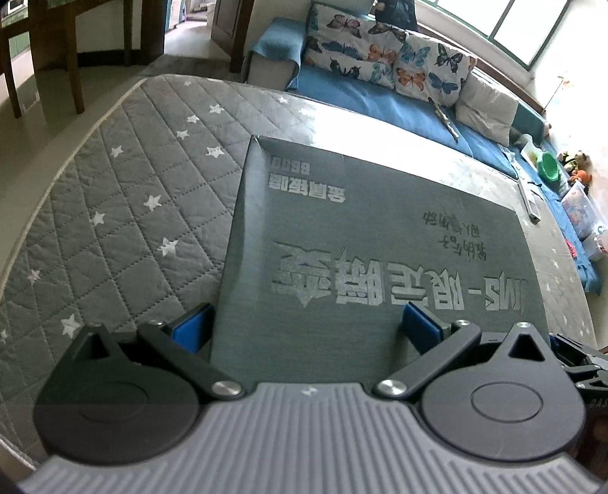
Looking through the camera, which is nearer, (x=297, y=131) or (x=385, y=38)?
(x=297, y=131)

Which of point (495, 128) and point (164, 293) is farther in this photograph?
point (495, 128)

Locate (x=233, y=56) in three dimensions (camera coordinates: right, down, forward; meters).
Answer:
(-0.568, -1.373, 1.754)

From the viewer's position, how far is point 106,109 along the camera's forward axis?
1316 millimetres

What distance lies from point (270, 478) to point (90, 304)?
0.294 meters

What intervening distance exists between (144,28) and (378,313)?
2.596 m

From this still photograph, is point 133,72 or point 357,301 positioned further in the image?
point 133,72

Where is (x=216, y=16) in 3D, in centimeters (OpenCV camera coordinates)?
(-91.6, -219.9, 204.1)

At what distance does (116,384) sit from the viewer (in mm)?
53

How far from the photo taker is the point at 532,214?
1.925 feet

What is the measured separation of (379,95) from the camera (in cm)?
141.6

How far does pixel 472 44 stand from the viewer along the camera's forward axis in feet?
5.956

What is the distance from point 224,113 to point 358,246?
0.398 metres

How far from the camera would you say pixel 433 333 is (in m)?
0.109

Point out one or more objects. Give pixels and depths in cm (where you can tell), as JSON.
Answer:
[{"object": "dark grey box lid", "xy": [372, 258]}, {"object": "quilted star-patterned table cover", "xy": [125, 212], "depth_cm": 29.5}]

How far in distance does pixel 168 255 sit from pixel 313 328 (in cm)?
21.1

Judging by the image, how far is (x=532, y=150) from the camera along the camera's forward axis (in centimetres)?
177.5

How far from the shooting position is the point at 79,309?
0.716 ft
